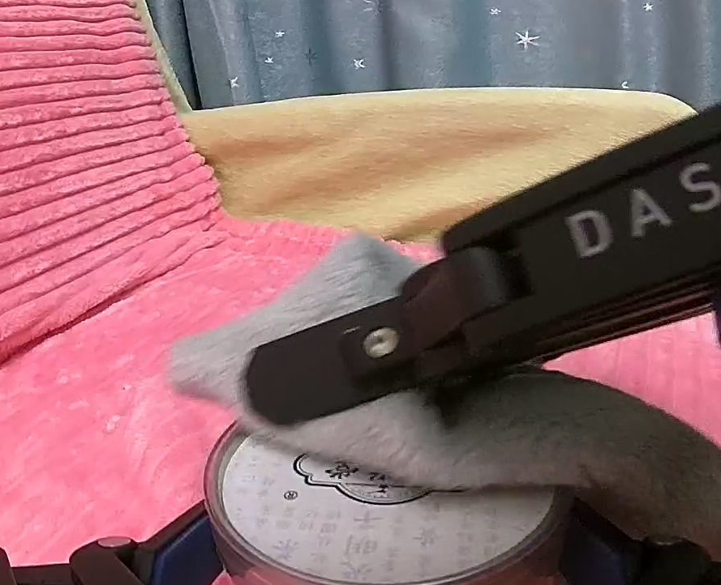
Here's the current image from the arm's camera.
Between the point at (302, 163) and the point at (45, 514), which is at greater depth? The point at (302, 163).
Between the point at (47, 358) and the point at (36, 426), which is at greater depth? The point at (47, 358).
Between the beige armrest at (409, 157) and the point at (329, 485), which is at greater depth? The beige armrest at (409, 157).
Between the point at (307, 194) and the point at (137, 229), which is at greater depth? The point at (307, 194).
